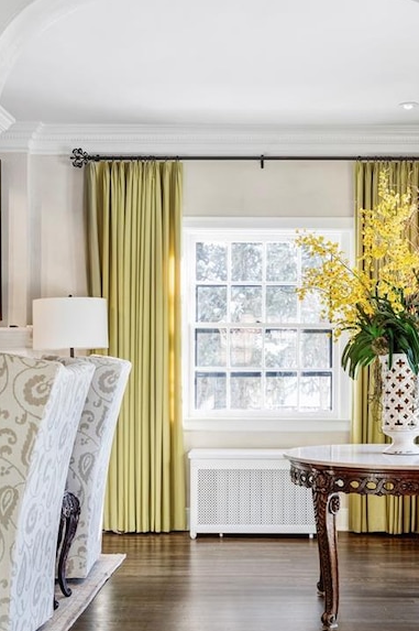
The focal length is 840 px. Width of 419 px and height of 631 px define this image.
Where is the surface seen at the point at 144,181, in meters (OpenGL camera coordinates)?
(-0.46, 0.95, -6.16)

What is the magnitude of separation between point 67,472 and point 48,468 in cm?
54

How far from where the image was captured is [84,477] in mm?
4386

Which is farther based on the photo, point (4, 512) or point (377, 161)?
point (377, 161)

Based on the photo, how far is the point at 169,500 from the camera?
19.5 ft

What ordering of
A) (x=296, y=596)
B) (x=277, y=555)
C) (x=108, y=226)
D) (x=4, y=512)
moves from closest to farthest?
(x=4, y=512) → (x=296, y=596) → (x=277, y=555) → (x=108, y=226)

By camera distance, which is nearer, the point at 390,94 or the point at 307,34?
the point at 307,34

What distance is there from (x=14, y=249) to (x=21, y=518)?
3180 millimetres

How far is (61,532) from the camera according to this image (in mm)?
4166

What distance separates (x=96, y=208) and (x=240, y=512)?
7.80 ft

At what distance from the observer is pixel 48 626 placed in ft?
12.2

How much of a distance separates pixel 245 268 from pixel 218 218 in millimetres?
421

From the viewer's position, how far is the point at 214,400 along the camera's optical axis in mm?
6244

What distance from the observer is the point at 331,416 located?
20.1 ft

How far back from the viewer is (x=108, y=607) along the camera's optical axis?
13.3 ft

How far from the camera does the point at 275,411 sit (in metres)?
6.15

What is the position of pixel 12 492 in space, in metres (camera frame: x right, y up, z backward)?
(-0.77, -0.69, -3.28)

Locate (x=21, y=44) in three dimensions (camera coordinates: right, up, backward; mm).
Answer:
(-457, 655, -2159)

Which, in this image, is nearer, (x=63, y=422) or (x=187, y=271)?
(x=63, y=422)

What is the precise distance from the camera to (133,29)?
174 inches

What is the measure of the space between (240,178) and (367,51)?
1738 millimetres

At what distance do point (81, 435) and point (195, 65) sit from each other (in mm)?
2185

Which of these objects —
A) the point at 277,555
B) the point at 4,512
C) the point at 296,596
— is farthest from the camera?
the point at 277,555
